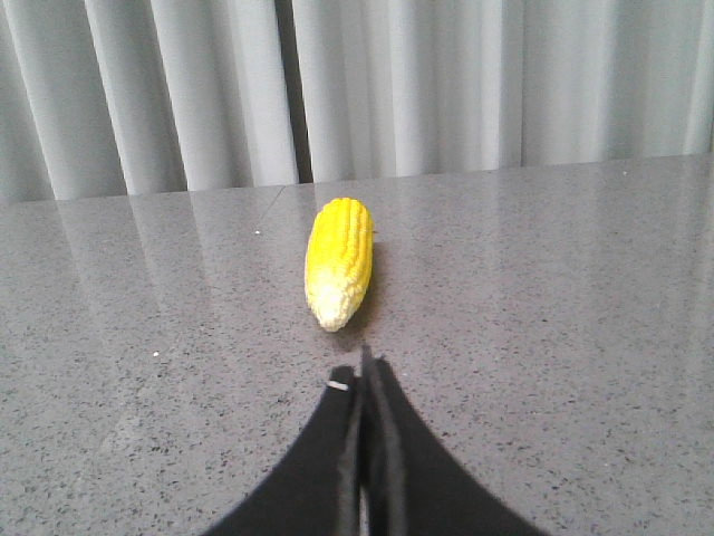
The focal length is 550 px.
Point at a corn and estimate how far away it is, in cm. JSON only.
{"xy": [338, 259], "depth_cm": 35.6}
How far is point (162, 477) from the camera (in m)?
0.244
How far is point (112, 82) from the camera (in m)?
0.709
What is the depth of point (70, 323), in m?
0.395
